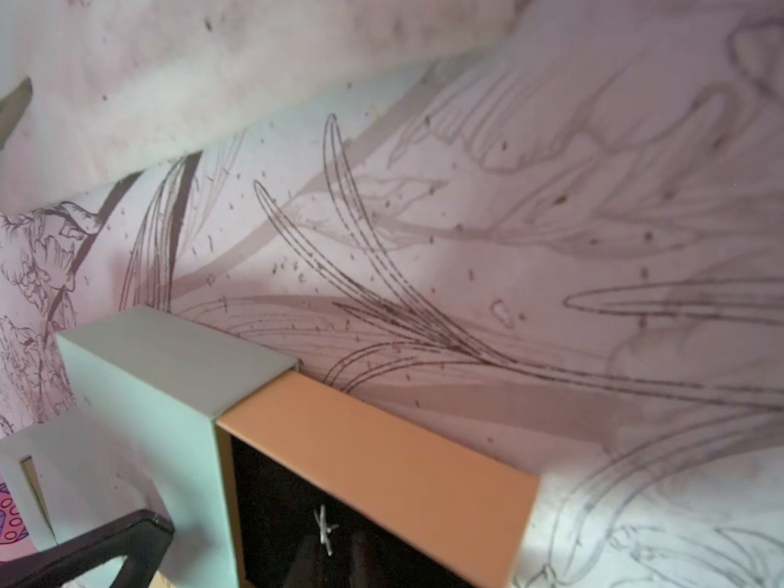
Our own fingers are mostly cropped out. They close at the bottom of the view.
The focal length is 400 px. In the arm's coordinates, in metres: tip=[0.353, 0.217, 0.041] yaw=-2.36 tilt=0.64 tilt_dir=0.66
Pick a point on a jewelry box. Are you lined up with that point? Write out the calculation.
Jewelry box: at (144, 376)
Spot straight below the gripper: (402, 478)
Offset right in the image ≈ -0.069 m
Offset up in the image ≈ 0.024 m
Image right, in the arm's axes = (cos(yaw), sin(yaw)) = (cos(-2.36), sin(-2.36)) = (-0.710, -0.704)
Image up, in the arm's axes = (-sin(yaw), cos(yaw)) = (0.704, -0.710)
Move = offset right × image right + offset up × image up = -0.069 × (-0.710, -0.704) + 0.024 × (0.704, -0.710) = (0.066, 0.032) m
Target = tip + move = (0.353, 0.217) + (0.066, 0.032) = (0.419, 0.249) m
Distance to move = √(0.066² + 0.032²) = 0.073 m
Lined up (within 0.02 m)? 0.073 ≥ 0.02, so no
